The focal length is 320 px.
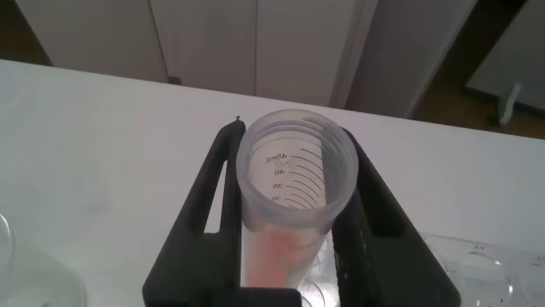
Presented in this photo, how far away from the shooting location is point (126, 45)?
1.186 meters

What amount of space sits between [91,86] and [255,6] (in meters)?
0.686

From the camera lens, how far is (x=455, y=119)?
133.7 centimetres

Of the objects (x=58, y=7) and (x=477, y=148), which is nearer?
(x=477, y=148)

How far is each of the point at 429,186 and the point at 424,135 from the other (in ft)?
0.210

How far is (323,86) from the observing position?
95.1cm

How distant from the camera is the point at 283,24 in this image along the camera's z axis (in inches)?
35.73

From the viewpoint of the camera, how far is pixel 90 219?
269 mm

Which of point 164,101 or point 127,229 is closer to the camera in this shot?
point 127,229

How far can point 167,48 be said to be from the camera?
1.250 metres

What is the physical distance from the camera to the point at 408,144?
1.119 ft

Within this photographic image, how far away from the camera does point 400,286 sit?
66 millimetres

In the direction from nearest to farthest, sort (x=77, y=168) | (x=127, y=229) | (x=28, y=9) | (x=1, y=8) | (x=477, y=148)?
(x=127, y=229), (x=77, y=168), (x=477, y=148), (x=28, y=9), (x=1, y=8)

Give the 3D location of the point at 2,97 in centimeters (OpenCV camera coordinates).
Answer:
(-30.9, -6.3, 34.5)

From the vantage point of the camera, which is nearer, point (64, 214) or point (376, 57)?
point (64, 214)

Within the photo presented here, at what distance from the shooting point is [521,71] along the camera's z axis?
124.3 centimetres

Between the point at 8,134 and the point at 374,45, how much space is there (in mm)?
950

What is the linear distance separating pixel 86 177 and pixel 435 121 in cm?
133.9

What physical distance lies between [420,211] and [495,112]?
52.90 inches

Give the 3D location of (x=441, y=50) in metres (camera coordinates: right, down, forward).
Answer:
(0.470, -0.286, 0.902)

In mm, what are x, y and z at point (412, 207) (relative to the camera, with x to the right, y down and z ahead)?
(129, 49, 300)

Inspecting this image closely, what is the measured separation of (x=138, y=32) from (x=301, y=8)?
2.203 ft

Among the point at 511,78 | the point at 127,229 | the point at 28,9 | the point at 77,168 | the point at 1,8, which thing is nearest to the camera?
the point at 127,229
